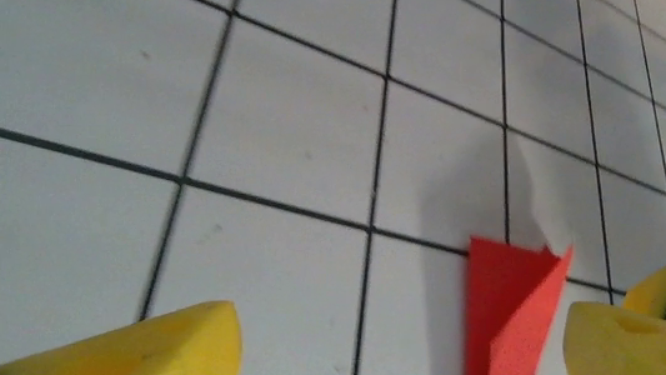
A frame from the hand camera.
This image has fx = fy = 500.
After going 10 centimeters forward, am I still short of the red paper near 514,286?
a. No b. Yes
b
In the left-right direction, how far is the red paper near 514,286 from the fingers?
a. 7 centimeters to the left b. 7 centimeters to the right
b
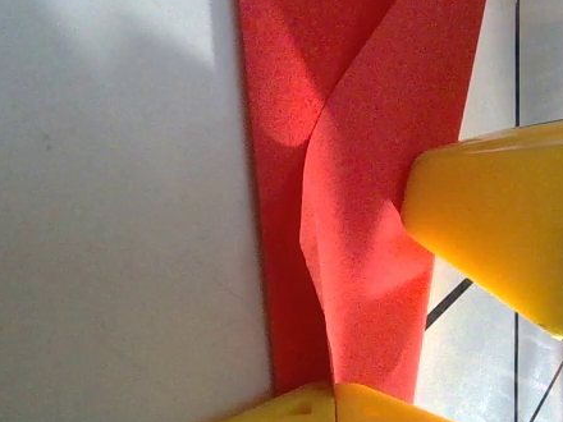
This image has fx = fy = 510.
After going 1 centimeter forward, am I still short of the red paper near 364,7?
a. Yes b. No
a
